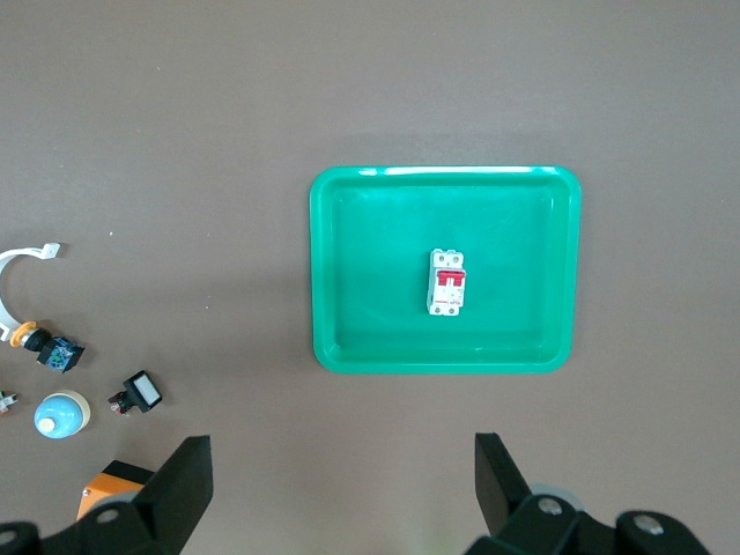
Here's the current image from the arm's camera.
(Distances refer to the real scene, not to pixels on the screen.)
- measured distance the spot at <444, 236> to the spot at <119, 319>: 18 inches.
- the spot at <396, 104> distance from the green tray at <348, 347>: 13 inches.
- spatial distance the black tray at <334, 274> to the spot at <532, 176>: No black tray in view.
